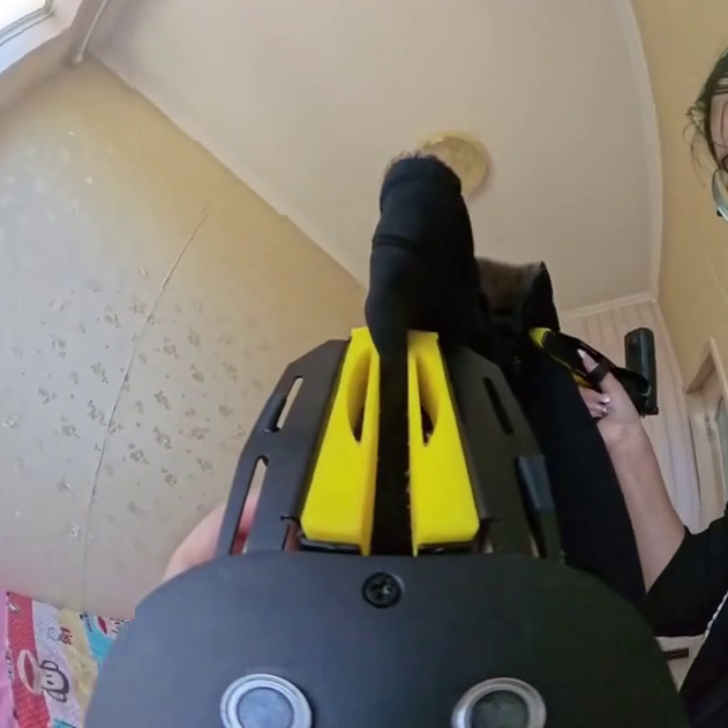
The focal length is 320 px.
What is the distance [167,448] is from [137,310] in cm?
69.3

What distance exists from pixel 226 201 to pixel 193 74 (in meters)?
0.83

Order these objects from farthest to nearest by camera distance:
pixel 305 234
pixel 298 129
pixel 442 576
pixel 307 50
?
pixel 305 234 > pixel 298 129 > pixel 307 50 > pixel 442 576

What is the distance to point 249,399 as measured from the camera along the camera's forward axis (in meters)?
1.90

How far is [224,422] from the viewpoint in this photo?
5.750 ft

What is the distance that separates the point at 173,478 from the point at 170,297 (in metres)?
0.93

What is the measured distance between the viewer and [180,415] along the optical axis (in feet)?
5.12

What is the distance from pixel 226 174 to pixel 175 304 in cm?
93.7

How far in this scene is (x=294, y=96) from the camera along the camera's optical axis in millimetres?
1403

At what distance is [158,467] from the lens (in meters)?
1.43

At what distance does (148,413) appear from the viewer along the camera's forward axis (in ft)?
4.67

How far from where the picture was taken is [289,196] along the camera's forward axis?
206.0 centimetres

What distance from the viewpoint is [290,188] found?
199.6cm

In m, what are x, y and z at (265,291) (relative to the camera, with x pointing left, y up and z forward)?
(0.644, 0.462, 2.041)

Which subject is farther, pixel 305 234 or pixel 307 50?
pixel 305 234

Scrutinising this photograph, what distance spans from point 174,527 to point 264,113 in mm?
2321

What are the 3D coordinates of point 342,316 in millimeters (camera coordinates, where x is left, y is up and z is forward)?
(180, 378, 2600)

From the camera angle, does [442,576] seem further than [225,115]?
No

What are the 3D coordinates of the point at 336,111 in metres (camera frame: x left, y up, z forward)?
(0.191, 1.392, 1.473)

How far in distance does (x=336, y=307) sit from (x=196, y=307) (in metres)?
1.14

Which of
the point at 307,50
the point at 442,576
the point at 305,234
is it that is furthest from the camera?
the point at 305,234

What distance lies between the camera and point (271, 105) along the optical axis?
1459 millimetres
